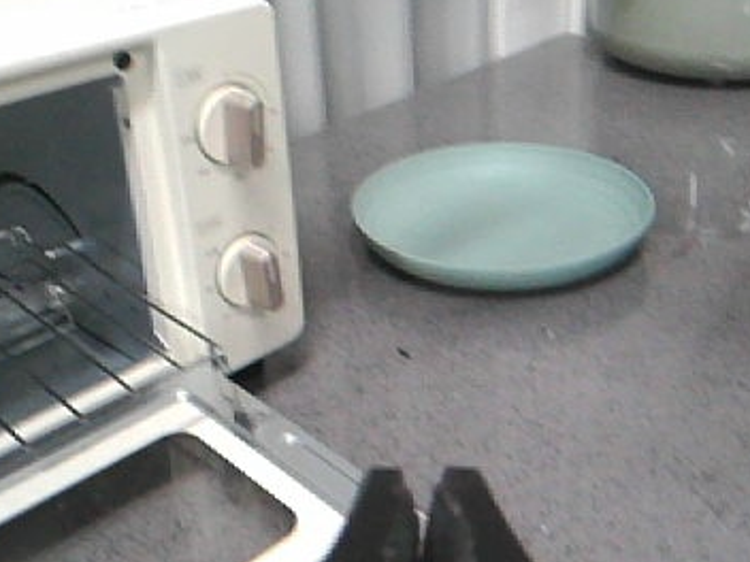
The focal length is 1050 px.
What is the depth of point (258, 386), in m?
0.555
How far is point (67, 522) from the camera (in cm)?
46.8
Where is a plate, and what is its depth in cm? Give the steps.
Location: (497, 213)
Edges: (354, 217), (653, 217)
Apparent size = 653 - 354 = 299 px
True size ≈ 19.4 cm
Distance from the camera = focal length × true size / apparent size = 1050 × 19.4 / 299 = 68.1 cm
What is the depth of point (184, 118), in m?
0.438
